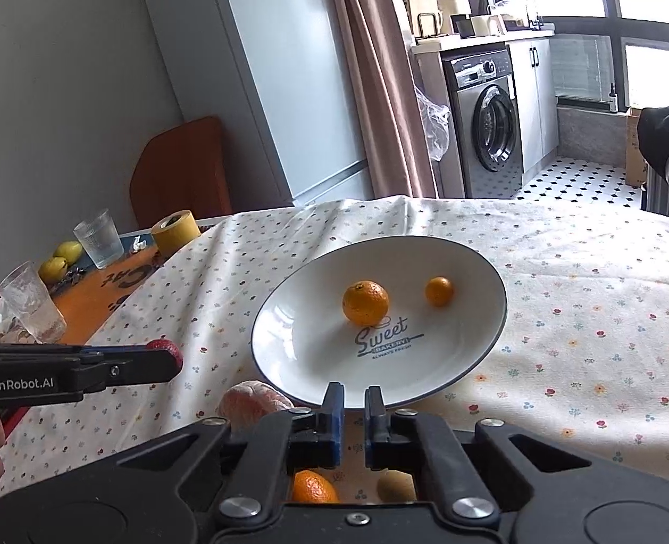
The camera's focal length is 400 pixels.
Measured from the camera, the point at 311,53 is 1069 millimetres away.
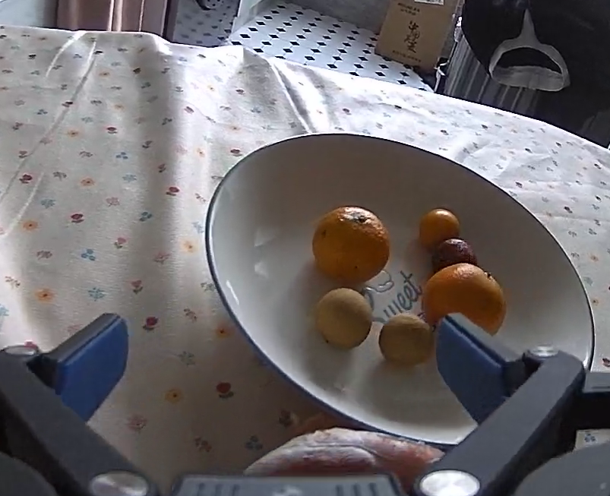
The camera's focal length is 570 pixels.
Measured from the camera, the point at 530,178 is 452 millimetres away.
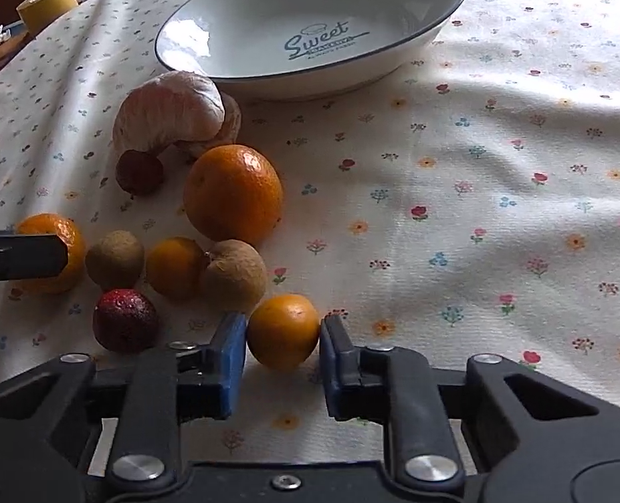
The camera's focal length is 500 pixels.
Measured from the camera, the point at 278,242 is 216 millimetres away.
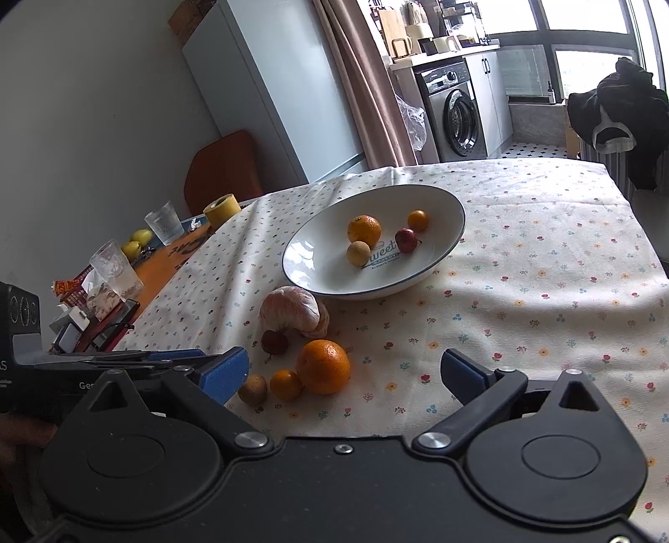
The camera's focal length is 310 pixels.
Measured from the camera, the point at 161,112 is 1130 millimetres away.
